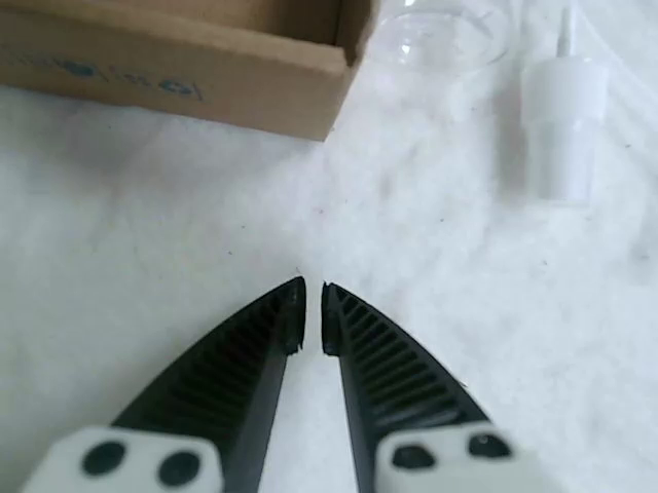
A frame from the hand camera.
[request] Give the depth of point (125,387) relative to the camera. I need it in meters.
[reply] 0.137 meters.
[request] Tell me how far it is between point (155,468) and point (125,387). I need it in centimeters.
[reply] 7.6 centimeters.
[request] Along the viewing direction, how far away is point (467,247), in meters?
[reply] 0.150 meters.
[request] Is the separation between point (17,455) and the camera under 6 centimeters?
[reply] No.
